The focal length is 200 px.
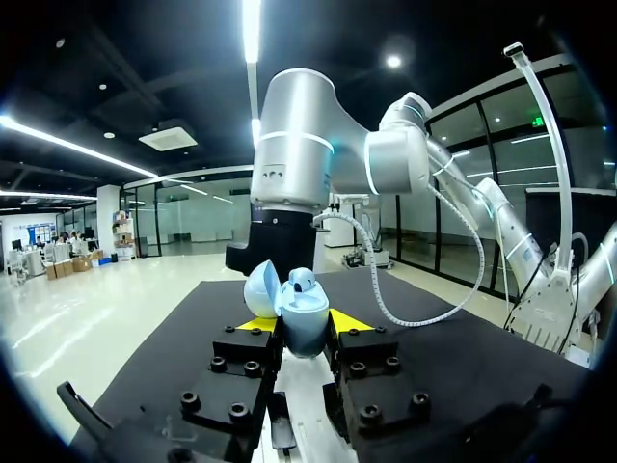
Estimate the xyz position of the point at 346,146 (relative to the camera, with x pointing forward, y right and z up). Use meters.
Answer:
(0.274, 0.051, 0.130)

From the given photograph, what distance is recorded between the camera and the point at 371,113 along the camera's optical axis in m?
2.84

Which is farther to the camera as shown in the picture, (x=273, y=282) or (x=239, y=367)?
(x=273, y=282)

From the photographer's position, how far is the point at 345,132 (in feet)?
0.87

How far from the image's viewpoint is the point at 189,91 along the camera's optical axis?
1.79 metres

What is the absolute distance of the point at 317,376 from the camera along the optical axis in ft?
0.74

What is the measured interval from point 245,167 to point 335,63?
11.865 feet

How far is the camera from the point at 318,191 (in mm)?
218

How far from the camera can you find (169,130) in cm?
226.0

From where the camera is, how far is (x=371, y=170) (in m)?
0.29

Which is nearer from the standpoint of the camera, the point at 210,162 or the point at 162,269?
the point at 162,269

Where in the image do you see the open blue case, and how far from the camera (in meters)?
(304, 310), 0.098 meters

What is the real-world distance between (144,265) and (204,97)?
3.76m

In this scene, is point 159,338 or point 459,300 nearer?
point 159,338

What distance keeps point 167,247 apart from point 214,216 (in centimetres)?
161.0

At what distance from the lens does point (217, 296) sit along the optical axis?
0.56m

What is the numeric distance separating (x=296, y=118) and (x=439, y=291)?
2510mm

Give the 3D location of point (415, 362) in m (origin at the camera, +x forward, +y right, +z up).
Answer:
(0.226, 0.153, -0.187)
